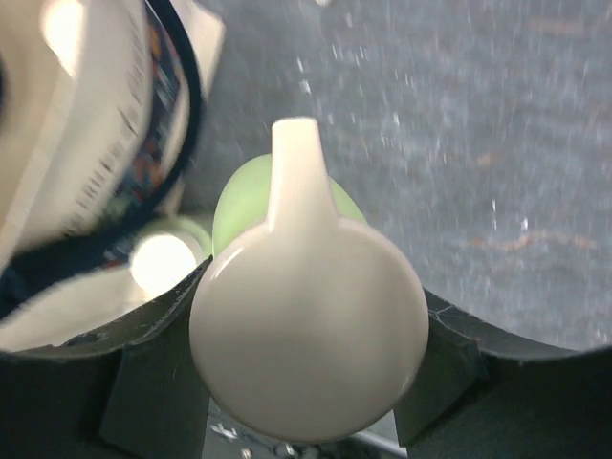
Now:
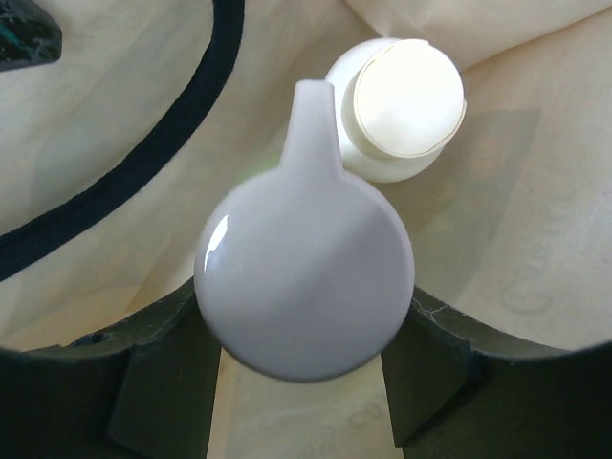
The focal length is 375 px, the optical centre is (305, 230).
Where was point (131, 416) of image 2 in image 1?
on the gripper
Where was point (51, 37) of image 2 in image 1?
moved
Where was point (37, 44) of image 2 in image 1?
moved
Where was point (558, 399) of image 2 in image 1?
on the gripper
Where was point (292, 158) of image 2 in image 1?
moved
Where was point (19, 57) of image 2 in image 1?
moved
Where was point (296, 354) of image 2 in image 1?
moved
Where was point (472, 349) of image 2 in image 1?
on the gripper
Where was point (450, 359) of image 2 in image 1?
on the gripper
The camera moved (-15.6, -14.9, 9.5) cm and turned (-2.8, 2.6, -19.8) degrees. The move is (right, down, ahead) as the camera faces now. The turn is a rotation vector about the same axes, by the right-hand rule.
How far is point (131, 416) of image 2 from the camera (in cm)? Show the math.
In image 1: it moves with the camera, so can't triangulate
Depth ≈ 6.6 cm
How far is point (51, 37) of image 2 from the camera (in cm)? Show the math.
In image 1: it moved, so can't triangulate
Depth ≈ 11.1 cm
